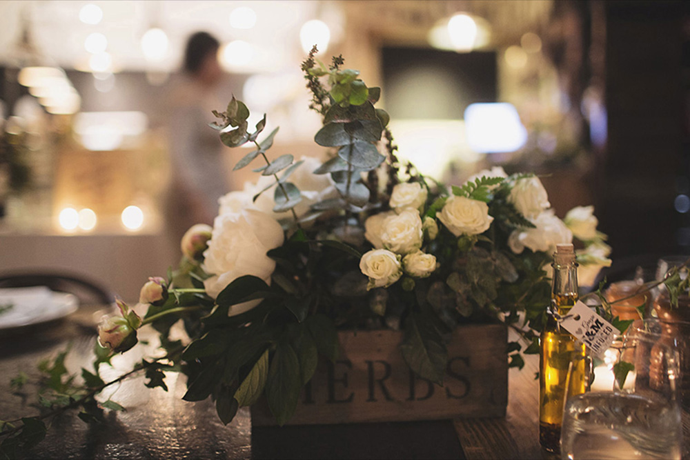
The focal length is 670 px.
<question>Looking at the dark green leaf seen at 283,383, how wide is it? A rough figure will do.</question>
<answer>Around 3 cm.</answer>
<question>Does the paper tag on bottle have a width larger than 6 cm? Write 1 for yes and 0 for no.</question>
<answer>0</answer>
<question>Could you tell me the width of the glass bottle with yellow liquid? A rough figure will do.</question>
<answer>Around 4 cm.</answer>
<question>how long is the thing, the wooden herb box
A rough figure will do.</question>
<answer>Around 28 cm.</answer>
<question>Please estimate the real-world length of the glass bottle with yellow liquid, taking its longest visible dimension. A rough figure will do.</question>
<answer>Around 20 cm.</answer>
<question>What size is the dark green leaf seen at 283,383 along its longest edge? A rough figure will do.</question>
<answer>Around 8 cm.</answer>
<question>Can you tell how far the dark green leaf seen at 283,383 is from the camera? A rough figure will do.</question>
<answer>Around 66 cm.</answer>
